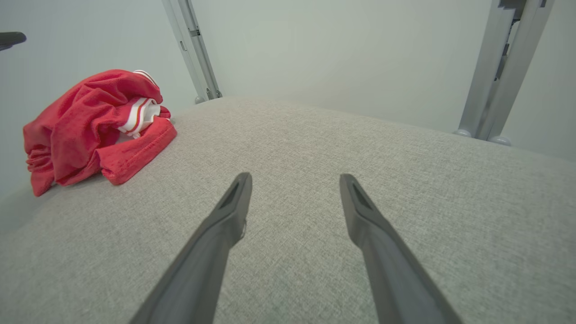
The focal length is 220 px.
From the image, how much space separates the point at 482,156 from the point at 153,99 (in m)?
0.444

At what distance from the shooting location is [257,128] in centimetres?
30.9

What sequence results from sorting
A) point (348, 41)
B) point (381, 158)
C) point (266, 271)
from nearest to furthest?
1. point (266, 271)
2. point (381, 158)
3. point (348, 41)

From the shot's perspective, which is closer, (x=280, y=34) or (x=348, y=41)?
(x=348, y=41)

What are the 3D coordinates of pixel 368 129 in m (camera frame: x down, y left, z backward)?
(-0.038, -0.099, -0.272)

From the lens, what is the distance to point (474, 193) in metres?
0.159

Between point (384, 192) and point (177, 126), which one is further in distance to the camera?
point (177, 126)

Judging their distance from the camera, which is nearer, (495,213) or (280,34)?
(495,213)

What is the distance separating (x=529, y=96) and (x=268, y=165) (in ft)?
1.623

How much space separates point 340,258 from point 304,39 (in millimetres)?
631

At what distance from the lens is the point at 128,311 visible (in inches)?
5.19

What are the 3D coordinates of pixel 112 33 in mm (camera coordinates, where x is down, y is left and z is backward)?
(-412, 569, -695)

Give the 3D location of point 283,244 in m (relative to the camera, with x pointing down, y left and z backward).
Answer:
(0.056, 0.003, -0.149)

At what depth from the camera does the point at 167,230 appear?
179 millimetres

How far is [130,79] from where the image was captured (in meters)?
0.309

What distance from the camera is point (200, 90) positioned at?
990 millimetres

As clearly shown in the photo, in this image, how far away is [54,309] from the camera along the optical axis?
0.467 ft

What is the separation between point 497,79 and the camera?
1.306 ft

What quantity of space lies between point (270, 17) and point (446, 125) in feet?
1.848

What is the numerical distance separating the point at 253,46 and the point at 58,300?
0.798 m

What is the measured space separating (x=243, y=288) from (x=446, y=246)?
0.123 metres

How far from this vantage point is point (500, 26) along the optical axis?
0.358m

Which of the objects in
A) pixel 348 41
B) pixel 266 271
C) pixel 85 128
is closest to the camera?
pixel 266 271
